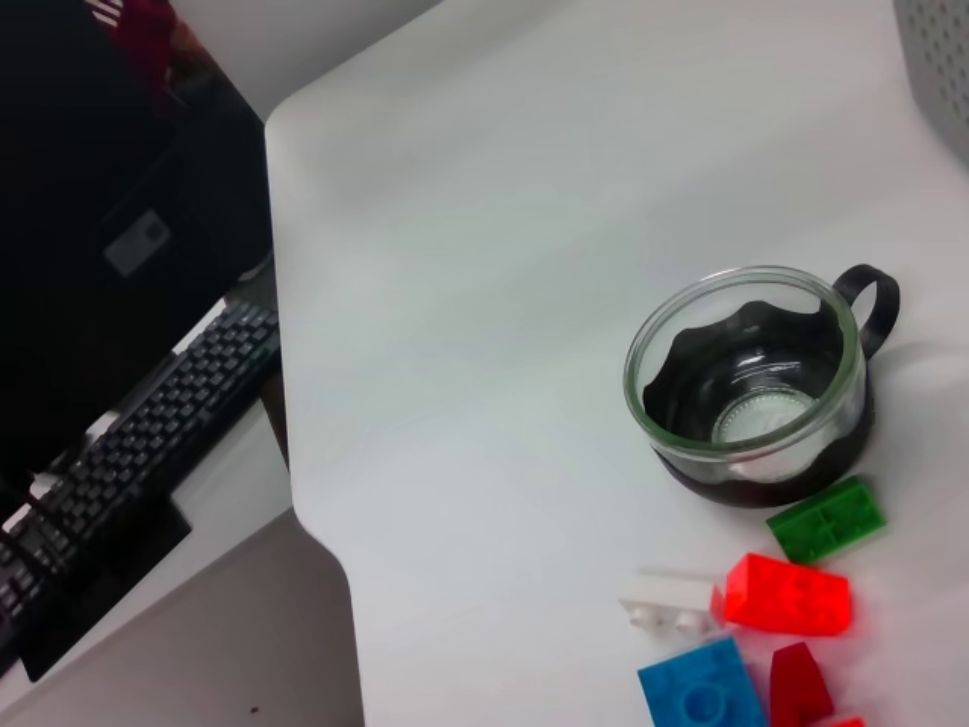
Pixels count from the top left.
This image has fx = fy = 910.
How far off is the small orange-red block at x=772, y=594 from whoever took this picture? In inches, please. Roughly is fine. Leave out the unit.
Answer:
11
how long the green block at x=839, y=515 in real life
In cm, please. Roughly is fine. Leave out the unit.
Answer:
3
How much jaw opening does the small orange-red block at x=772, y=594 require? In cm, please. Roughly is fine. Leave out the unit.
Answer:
2
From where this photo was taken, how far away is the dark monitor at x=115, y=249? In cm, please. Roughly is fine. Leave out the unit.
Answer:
70
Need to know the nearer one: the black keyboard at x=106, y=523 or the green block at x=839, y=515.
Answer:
green block
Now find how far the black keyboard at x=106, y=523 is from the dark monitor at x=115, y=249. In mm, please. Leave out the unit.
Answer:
240
